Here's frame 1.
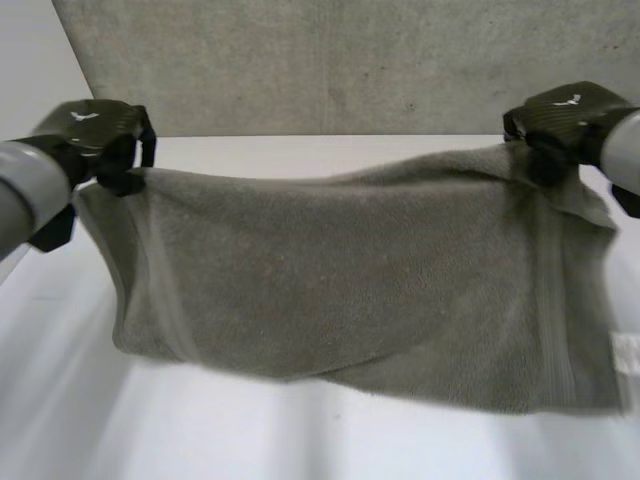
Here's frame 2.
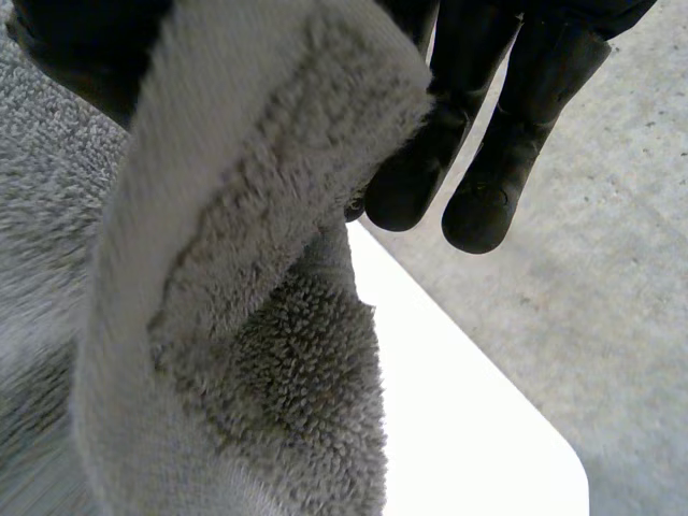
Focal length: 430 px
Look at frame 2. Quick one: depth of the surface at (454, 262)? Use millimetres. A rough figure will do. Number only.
662
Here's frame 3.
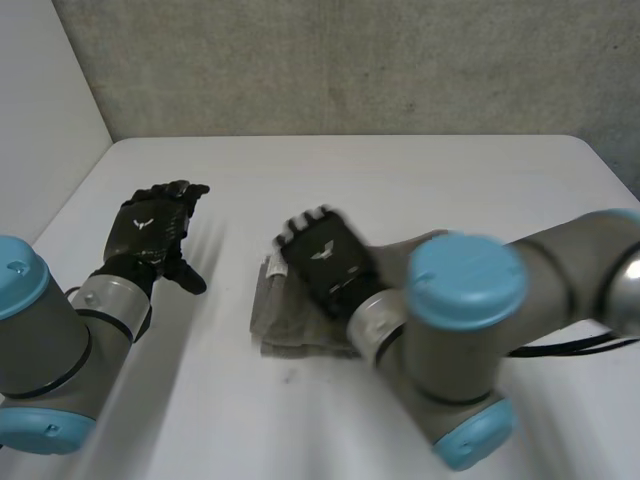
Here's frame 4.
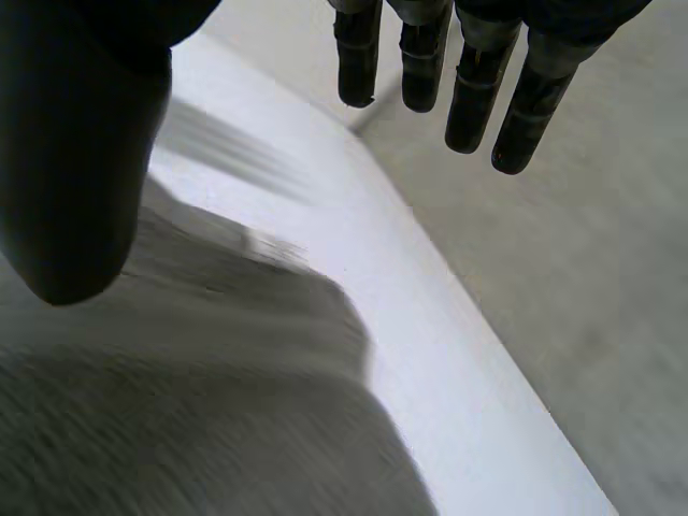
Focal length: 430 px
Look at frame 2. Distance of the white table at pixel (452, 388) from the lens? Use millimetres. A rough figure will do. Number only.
569
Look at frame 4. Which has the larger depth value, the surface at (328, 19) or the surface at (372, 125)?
surface at (372, 125)
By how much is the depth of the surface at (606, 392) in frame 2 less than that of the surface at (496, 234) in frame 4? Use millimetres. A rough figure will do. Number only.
98
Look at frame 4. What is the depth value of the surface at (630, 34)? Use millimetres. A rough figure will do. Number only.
621
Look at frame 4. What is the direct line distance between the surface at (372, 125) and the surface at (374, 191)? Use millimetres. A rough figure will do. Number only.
266
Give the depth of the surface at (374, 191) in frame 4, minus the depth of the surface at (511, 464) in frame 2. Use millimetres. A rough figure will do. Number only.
197
